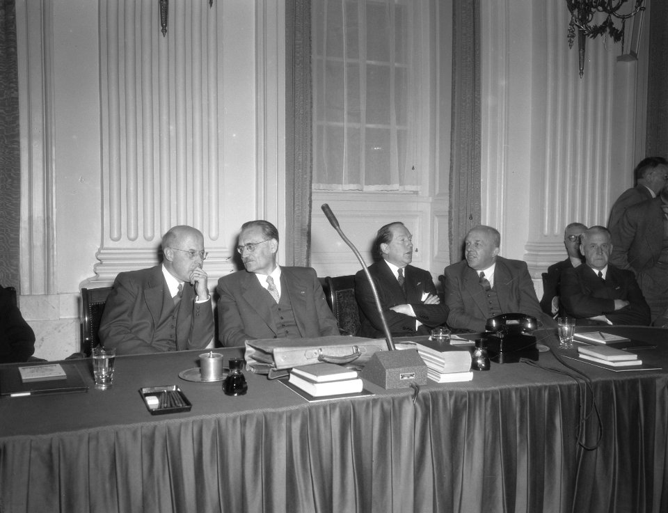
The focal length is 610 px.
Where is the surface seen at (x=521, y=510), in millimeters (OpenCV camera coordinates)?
(655, 887, 2137)

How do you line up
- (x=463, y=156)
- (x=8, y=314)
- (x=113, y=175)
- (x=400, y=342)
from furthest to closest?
(x=463, y=156)
(x=113, y=175)
(x=8, y=314)
(x=400, y=342)

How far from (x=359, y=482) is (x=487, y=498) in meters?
0.48

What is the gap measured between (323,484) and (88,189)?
2947 millimetres

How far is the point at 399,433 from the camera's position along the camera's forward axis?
2.00m

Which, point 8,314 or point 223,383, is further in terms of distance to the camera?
point 8,314

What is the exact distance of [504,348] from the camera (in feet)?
8.08

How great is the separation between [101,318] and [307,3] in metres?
2.85

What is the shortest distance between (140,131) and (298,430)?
2.90 meters

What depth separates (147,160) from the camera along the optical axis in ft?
13.6

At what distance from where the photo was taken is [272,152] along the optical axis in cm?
452

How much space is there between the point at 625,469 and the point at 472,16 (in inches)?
153

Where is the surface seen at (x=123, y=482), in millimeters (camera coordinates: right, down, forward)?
(-589, 631, 1712)

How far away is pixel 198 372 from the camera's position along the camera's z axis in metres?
2.26

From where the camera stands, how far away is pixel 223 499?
181cm

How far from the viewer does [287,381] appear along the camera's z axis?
7.06ft

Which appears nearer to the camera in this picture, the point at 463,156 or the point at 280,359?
the point at 280,359

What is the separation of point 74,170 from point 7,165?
1.30 feet

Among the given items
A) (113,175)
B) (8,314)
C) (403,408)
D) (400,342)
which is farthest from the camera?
(113,175)

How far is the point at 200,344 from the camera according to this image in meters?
3.10

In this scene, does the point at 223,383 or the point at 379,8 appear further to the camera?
the point at 379,8

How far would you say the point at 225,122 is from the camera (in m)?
4.36

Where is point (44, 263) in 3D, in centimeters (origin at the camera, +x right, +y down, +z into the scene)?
(-191, 5, 403)
